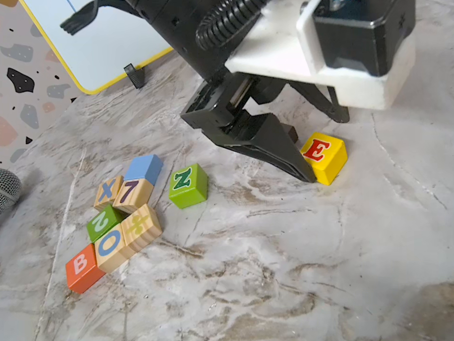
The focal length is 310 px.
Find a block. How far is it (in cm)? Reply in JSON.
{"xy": [323, 151], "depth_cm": 23.6}
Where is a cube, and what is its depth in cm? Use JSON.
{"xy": [82, 272], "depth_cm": 27.4}
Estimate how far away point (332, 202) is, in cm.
23.1
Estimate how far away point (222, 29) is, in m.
0.156
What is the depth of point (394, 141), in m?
0.239
